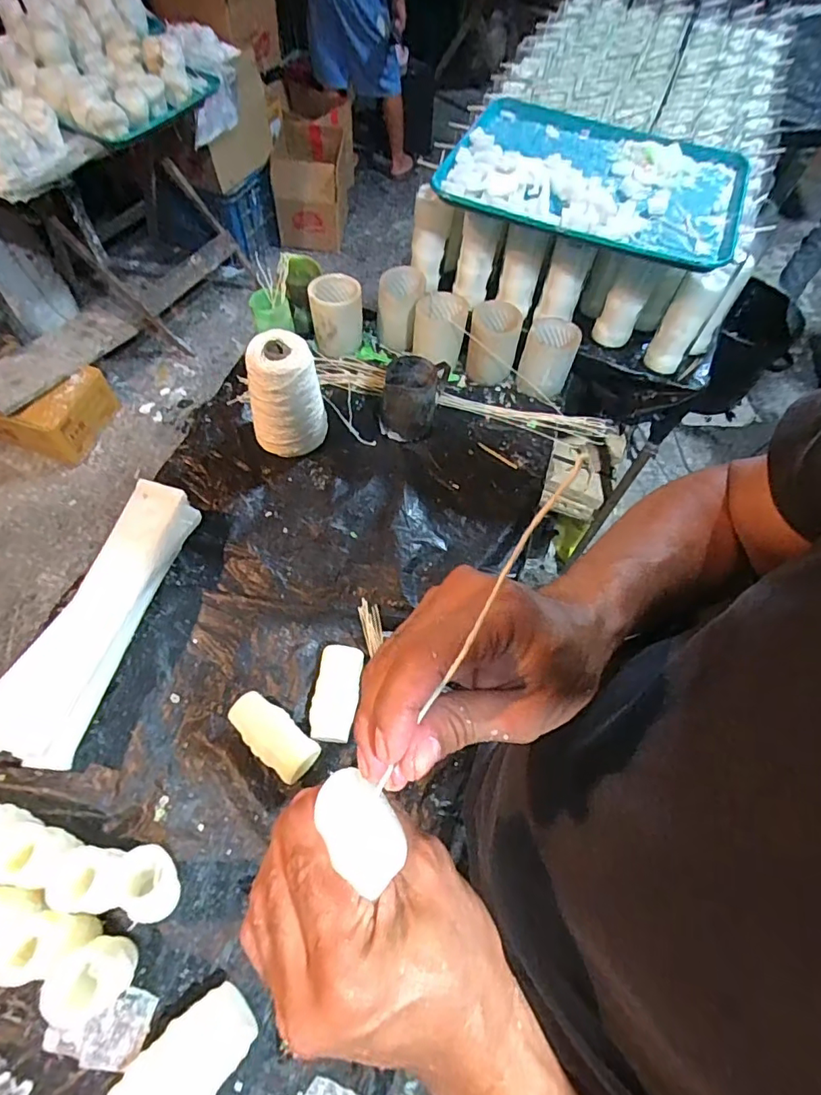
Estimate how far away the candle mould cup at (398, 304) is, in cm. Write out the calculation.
Edges: (409, 265), (388, 351)
True size ≈ 16.2 cm
Size in the image = √((409 − 388)² + (351 − 265)²) = 89 px
Focal length ≈ 530 px
Distance from the camera = focal length × true size ÷ size in the image = 530 × 16.2 ÷ 89 = 96.5 cm
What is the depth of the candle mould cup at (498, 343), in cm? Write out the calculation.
Edges: (499, 300), (486, 386)
True size ≈ 15.4 cm
Size in the image = √((499 − 486)² + (386 − 300)²) = 87 px
Distance from the camera = focal length × true size ÷ size in the image = 530 × 15.4 ÷ 87 = 93.8 cm
